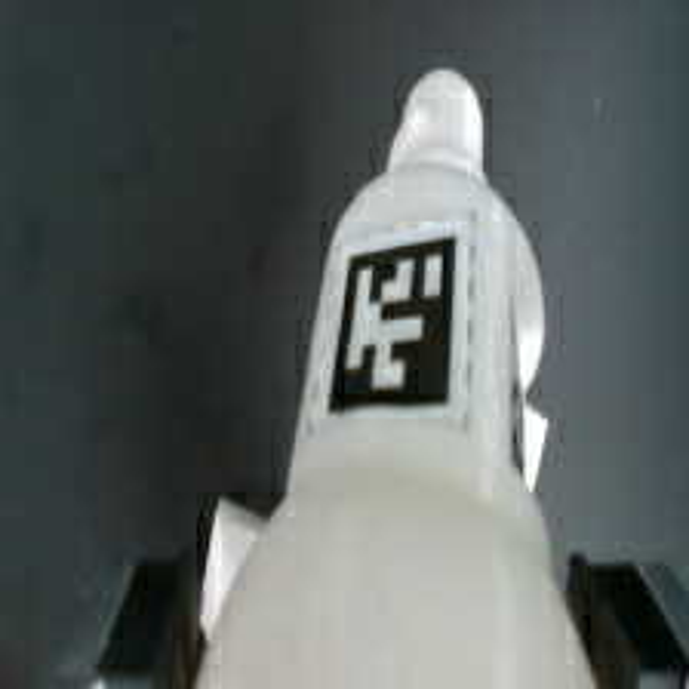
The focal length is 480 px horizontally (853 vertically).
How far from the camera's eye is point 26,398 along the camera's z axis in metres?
0.186

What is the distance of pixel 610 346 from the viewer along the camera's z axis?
20.2 centimetres

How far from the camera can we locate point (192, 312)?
7.38 inches

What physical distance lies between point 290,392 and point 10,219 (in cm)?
10.9

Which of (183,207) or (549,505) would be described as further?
(549,505)

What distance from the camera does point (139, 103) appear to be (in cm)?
17.9

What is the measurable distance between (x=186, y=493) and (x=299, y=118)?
94 millimetres

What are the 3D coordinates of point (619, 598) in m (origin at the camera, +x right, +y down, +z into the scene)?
(0.042, 0.023, 0.076)

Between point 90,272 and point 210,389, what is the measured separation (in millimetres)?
50

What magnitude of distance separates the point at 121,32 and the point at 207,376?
7.7 cm

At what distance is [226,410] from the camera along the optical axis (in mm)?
192

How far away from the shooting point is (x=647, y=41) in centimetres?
19.2

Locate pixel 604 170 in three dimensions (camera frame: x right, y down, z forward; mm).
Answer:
(102, -38, 195)

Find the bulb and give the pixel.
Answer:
(416,401)

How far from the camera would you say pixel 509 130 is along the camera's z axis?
0.626 ft

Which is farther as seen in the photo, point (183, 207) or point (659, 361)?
point (659, 361)

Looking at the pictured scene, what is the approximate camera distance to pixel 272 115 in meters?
0.183
